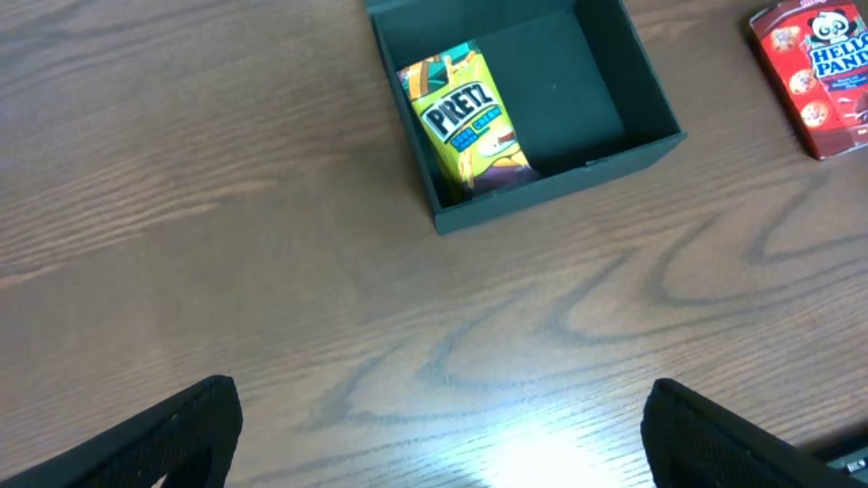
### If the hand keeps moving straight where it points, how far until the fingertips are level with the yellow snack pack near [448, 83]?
The remaining forward travel before the fingers are even with the yellow snack pack near [448, 83] is 34.6 centimeters.

